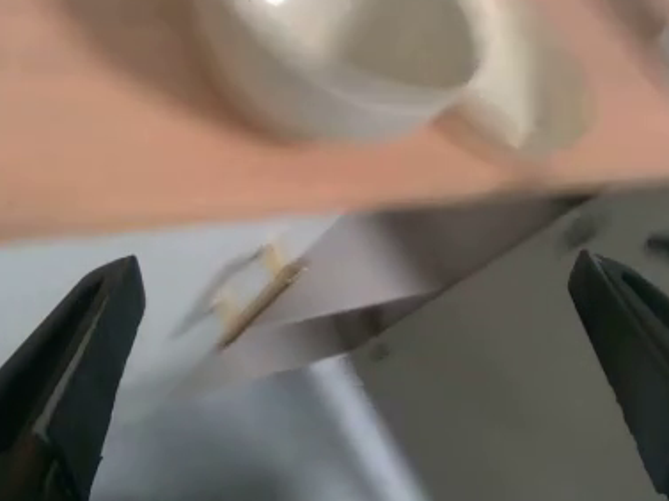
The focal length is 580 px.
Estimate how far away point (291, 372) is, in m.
1.093
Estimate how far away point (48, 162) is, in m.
0.202
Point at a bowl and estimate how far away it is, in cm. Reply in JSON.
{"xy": [345, 52], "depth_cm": 31.4}
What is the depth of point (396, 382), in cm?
95.9
